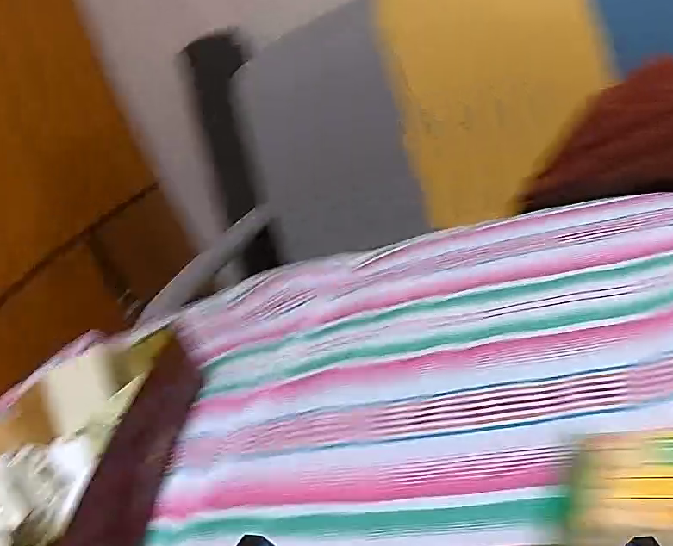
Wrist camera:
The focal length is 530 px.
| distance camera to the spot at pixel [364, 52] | 98.4 cm |
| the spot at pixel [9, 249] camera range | 107.6 cm |
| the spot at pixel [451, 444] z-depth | 23.0 cm |
